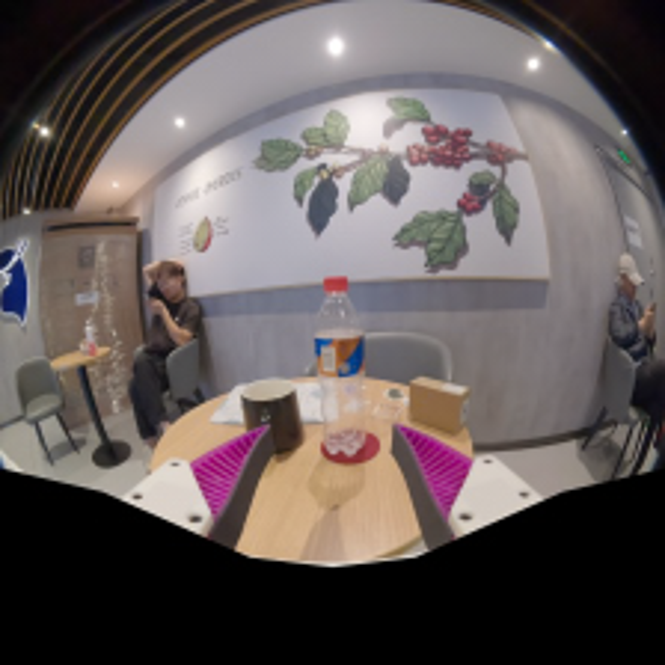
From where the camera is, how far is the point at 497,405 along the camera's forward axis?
123.3 cm

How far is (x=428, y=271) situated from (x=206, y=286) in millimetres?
1508

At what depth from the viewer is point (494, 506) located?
58 mm

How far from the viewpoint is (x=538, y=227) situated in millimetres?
936

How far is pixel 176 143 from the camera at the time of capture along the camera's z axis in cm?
151.9

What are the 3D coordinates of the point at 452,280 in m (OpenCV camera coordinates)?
(0.600, -0.256, 1.189)

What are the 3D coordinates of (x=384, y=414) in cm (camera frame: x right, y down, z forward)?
(9.8, 15.7, 47.2)

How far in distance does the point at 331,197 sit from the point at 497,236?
0.90m

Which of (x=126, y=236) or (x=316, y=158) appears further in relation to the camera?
(x=126, y=236)

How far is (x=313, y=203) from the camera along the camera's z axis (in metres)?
1.33

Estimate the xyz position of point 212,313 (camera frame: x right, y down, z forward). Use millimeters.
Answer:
(-894, -136, 1782)

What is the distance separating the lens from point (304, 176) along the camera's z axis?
1308mm

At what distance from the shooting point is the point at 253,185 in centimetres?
143.5

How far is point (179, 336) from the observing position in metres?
1.57

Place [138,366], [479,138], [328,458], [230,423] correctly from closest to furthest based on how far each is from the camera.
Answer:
[328,458] → [230,423] → [479,138] → [138,366]

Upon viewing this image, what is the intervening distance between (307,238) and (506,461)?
5.947 feet

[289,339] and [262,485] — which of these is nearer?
[262,485]

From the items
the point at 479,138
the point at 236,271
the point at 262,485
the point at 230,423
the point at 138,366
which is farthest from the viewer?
the point at 236,271

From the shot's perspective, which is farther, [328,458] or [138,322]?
[138,322]

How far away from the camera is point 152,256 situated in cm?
197.2

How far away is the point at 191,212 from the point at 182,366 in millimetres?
1199

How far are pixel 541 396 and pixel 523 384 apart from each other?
0.18 m

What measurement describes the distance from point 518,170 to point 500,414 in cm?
139.1
